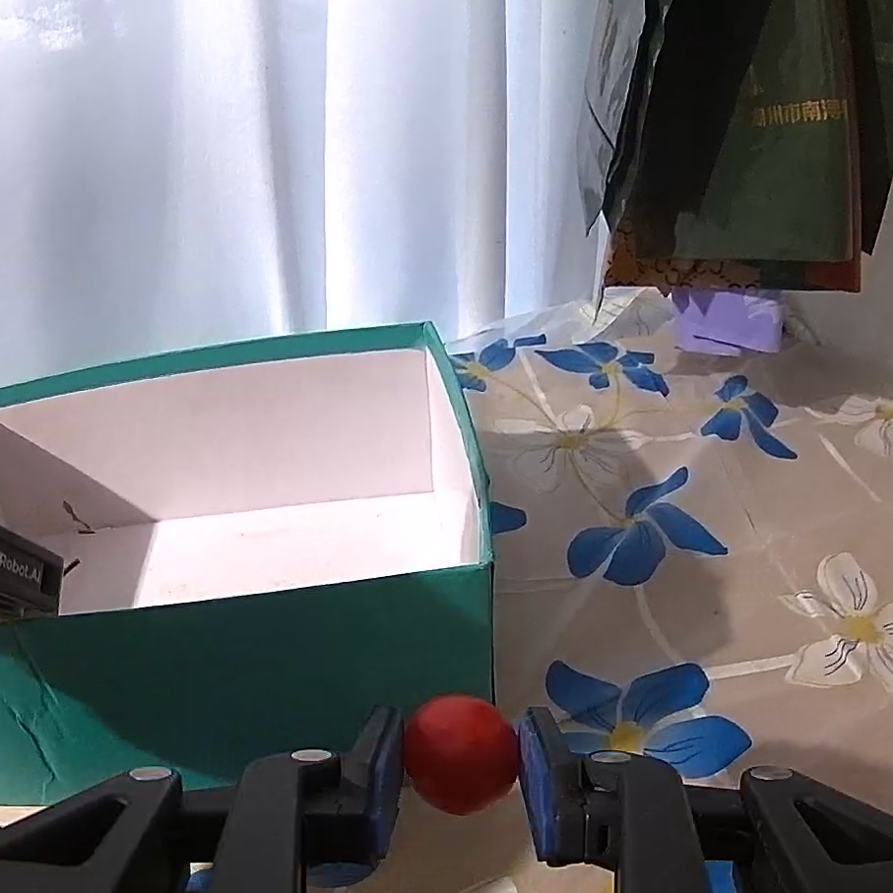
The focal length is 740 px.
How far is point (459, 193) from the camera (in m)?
0.533
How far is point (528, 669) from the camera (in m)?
0.329
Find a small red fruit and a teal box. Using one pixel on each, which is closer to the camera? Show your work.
Small red fruit: pixel (462, 748), depth ≈ 12.0 cm
Teal box: pixel (265, 518), depth ≈ 42.6 cm
Depths: 12.0 < 42.6
Closer: small red fruit
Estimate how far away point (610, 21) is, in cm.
34.4
